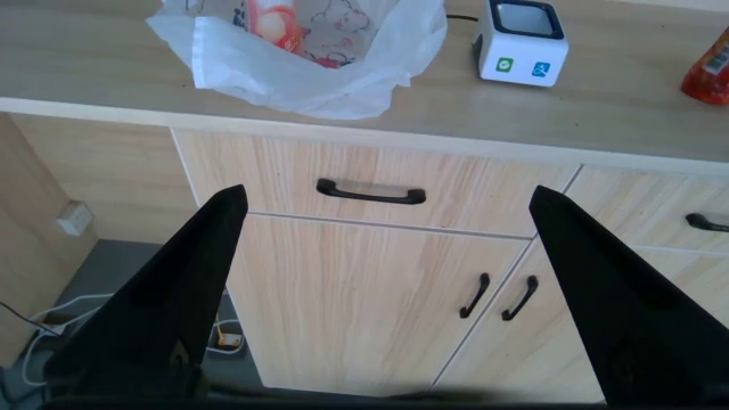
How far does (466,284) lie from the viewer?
0.597 metres

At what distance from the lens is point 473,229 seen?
499mm

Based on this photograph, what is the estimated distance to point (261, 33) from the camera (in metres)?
0.389

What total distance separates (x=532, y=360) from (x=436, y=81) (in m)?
0.647

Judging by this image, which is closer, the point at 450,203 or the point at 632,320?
the point at 632,320

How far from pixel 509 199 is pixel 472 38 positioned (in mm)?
246

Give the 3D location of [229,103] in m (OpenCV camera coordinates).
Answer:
(-0.149, -0.121, 0.406)

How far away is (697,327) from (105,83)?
0.523 metres

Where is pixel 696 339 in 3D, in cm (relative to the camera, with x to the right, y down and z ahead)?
(6.4, 2.4, 7.3)

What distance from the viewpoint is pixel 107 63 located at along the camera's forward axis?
1.453ft

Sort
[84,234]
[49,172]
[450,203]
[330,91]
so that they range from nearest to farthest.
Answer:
[330,91], [450,203], [49,172], [84,234]

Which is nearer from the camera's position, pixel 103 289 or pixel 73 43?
pixel 73 43

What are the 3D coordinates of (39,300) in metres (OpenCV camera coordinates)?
(-1.033, 0.269, 1.171)

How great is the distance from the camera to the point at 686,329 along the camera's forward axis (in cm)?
7.5

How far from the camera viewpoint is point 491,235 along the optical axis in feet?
1.660

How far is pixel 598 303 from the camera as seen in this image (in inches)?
3.69

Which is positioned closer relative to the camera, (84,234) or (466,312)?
(466,312)

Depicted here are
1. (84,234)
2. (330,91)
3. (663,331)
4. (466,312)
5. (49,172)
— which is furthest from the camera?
(84,234)

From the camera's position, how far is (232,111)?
397 mm

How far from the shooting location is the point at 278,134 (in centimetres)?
39.9

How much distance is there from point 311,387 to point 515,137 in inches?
34.87

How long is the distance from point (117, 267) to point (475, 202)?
1324mm
